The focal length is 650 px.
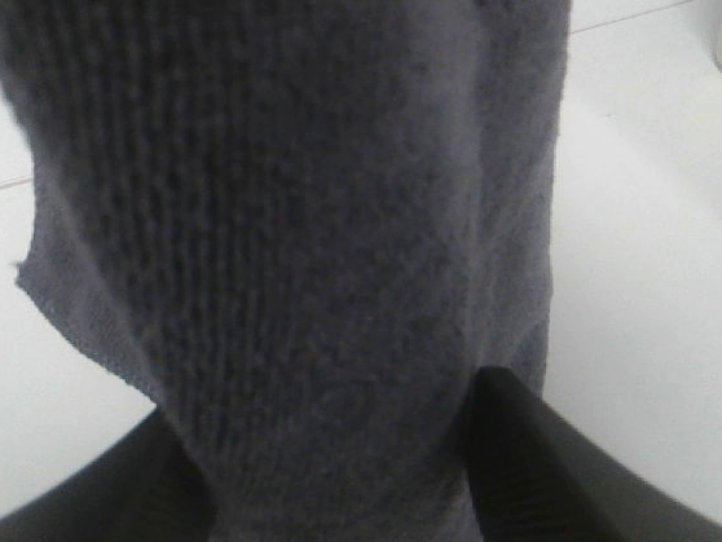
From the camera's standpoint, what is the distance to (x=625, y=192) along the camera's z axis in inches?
13.75

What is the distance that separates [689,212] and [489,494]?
0.919ft

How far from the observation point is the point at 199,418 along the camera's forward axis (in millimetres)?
83

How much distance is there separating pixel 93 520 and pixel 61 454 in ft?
0.702

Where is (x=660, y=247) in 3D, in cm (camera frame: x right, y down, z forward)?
(14.7, -1.2, 32.3)

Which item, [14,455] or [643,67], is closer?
[14,455]

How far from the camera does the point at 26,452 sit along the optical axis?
261 millimetres

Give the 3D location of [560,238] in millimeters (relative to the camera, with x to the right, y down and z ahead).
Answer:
(100, -16, 326)

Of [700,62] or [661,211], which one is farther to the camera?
[700,62]

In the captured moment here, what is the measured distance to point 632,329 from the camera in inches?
11.46

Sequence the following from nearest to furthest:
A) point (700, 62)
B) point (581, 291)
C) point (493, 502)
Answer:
point (493, 502), point (581, 291), point (700, 62)

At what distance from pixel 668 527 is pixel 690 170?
332 mm

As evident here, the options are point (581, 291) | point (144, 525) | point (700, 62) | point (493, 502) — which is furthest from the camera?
point (700, 62)

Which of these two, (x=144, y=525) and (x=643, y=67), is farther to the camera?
(x=643, y=67)

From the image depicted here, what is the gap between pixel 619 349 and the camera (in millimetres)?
284

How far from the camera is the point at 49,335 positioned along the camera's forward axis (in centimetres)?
29.8

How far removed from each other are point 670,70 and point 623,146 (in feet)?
0.286

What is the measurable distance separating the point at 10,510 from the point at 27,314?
9.5 cm

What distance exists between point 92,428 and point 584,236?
24.4 cm

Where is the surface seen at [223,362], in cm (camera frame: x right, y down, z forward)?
(-1.6, 1.1, 7.7)

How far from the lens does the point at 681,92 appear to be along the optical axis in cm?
40.2

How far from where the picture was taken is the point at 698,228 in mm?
331

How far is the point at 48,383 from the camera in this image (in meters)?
0.281
